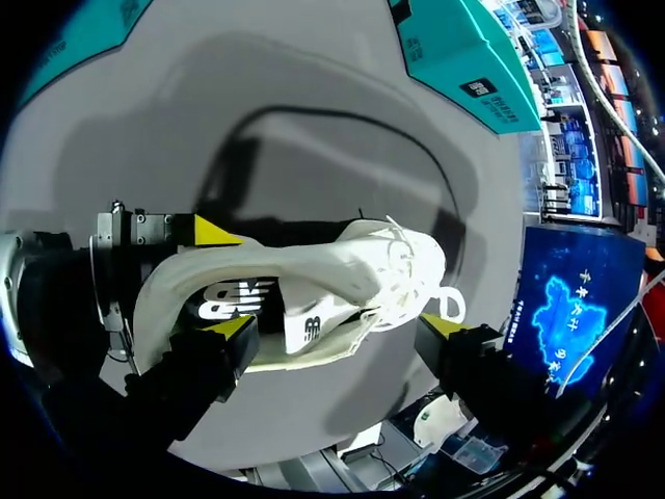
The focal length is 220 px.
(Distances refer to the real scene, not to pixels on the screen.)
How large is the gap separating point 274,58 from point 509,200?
0.642 m

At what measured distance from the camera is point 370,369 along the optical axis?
10.88 inches

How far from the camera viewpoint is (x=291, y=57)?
177 mm

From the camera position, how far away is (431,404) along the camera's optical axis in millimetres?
1320

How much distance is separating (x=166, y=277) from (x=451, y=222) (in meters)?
0.367

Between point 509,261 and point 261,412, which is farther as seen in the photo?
point 509,261

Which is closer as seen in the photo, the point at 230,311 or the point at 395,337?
the point at 230,311

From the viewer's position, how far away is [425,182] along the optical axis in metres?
0.285

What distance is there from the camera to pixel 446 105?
301 mm

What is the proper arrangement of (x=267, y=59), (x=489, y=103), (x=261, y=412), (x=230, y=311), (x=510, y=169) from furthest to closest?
(x=510, y=169) > (x=489, y=103) > (x=261, y=412) > (x=267, y=59) > (x=230, y=311)

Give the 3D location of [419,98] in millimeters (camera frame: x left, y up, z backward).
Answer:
(-125, 214, -269)

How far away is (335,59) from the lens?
200mm

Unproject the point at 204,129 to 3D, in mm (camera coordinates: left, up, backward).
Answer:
(118, 97, -152)

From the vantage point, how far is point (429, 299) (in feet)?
1.041

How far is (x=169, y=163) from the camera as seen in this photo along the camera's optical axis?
5.59 inches

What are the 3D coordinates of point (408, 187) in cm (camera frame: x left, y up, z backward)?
(-9.3, 6.7, -27.0)

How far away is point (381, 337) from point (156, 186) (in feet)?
1.031

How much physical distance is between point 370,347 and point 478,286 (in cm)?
31.0

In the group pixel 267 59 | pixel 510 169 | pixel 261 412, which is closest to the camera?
pixel 267 59

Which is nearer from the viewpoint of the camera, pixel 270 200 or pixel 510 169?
pixel 270 200

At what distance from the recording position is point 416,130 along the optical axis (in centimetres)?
26.9

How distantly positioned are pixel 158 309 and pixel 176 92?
0.626 feet

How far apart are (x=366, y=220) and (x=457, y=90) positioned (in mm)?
291
